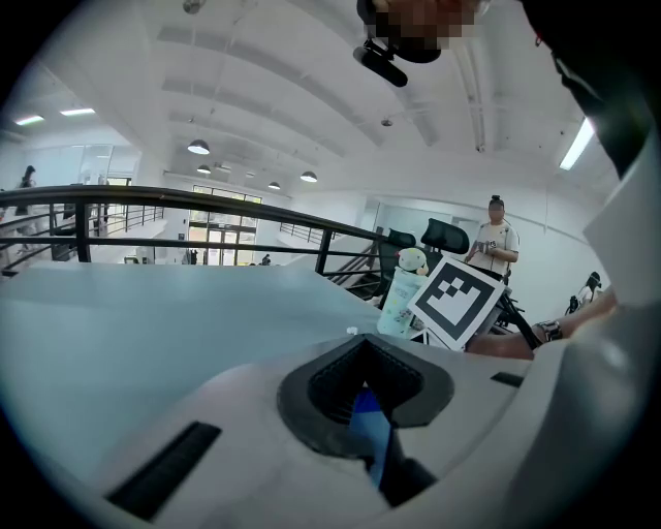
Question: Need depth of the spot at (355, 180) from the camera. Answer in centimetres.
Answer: 459.1 centimetres

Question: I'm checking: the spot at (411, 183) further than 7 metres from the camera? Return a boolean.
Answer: False

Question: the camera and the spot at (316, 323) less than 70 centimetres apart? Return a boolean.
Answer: True

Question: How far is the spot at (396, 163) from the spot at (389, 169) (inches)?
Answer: 9.4 inches

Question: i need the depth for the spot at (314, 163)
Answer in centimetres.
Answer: 528.5 centimetres

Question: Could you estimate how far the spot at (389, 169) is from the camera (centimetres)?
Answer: 375.6 centimetres

